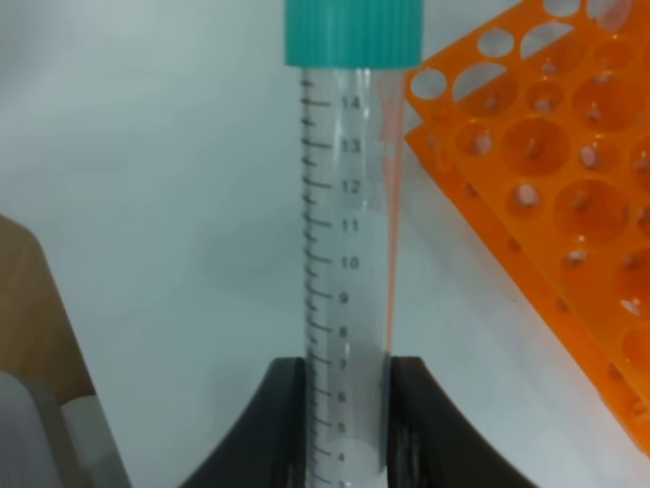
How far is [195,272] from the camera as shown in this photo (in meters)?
0.343

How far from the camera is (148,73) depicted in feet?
1.304

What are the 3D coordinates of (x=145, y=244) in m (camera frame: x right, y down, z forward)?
(-0.104, 0.000, 0.356)

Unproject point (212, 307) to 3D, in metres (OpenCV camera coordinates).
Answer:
(-0.062, 0.034, 0.334)

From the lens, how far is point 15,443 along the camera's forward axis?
66.7 cm

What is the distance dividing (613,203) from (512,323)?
0.244ft

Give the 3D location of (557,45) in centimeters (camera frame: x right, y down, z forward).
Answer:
(11.8, -10.3, 32.2)

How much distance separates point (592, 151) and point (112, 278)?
0.258 metres

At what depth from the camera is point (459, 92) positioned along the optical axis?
1.092ft

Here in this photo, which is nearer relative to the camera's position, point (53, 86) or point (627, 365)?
point (627, 365)

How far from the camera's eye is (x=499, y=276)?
0.307m

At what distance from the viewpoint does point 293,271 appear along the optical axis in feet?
1.081

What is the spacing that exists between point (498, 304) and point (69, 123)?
11.26 inches

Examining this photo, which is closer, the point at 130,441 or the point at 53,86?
the point at 130,441

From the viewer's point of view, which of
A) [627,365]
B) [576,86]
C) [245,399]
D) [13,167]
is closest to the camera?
[627,365]

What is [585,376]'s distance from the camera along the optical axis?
11.16 inches

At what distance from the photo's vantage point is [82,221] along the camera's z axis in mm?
371

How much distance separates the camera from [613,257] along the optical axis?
0.809ft

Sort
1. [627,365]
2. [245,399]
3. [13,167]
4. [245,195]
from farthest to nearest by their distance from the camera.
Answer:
1. [13,167]
2. [245,195]
3. [245,399]
4. [627,365]

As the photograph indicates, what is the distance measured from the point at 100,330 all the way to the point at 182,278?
5.4cm

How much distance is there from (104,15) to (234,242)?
0.199 metres

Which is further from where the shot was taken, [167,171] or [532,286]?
[167,171]

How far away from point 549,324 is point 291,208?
0.146 meters
